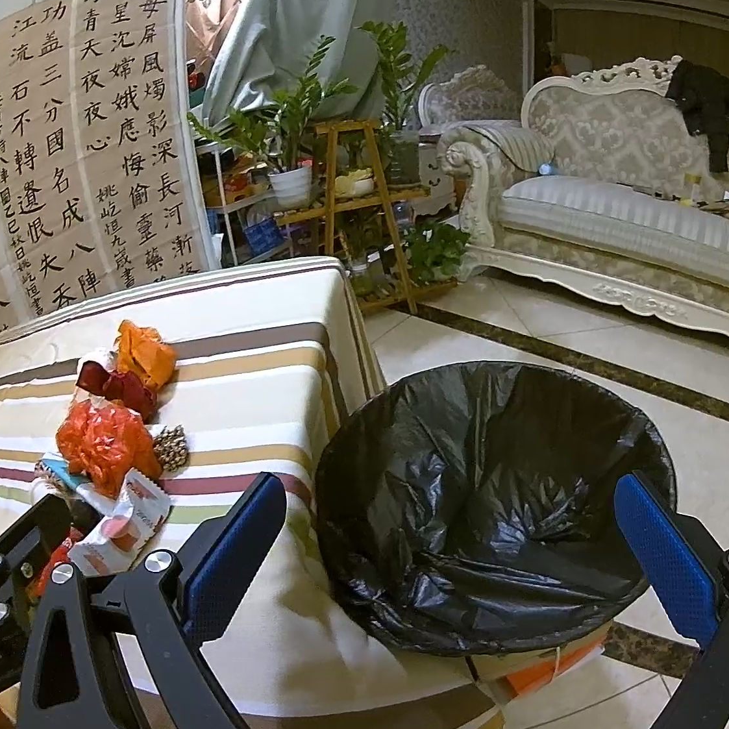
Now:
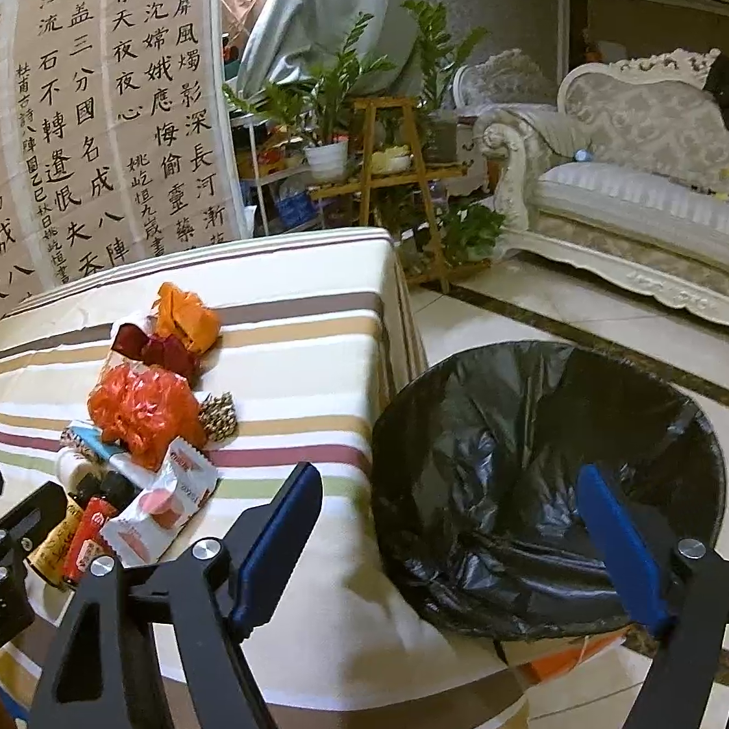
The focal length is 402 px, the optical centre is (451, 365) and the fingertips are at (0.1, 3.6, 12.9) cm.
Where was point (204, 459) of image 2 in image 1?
[158, 488]
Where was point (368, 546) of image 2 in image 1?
[307, 567]
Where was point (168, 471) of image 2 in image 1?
[125, 499]
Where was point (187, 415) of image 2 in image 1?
[141, 448]
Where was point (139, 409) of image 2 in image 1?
[98, 443]
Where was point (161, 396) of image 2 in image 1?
[117, 430]
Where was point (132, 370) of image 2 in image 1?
[93, 406]
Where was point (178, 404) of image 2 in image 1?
[132, 438]
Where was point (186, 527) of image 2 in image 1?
[144, 550]
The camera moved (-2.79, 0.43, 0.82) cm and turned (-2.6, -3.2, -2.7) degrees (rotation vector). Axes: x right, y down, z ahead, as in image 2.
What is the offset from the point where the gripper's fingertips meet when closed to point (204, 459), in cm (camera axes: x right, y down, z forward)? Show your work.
In image 1: (158, 488)
Lens distortion: too large to triangulate
Estimated depth ≈ 16.8 cm
Right of the camera ≈ -12.3 cm
Down from the camera ≈ 4.7 cm
Offset = (right, down, depth) − fingertips = (-12.3, 4.7, 16.8) − (0.1, 3.6, 12.9) = (-12.4, 1.1, 3.9) cm
If I closed now, would that point be between the fingertips? no
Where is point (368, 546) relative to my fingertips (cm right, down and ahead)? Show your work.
In image 1: (307, 567)
Lens distortion: too large to triangulate
Estimated depth ≈ 17.1 cm
Right of the camera ≈ -3.9 cm
Down from the camera ≈ 8.5 cm
Offset = (right, down, depth) − fingertips = (-3.9, 8.5, 17.1) − (0.1, 3.6, 12.9) = (-4.0, 4.9, 4.2) cm
If I closed now, would that point be between the fingertips? no
